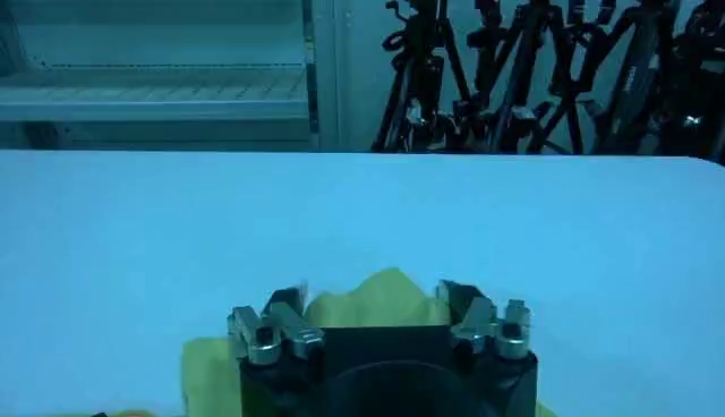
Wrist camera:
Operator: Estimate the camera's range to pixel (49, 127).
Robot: 104.2 cm
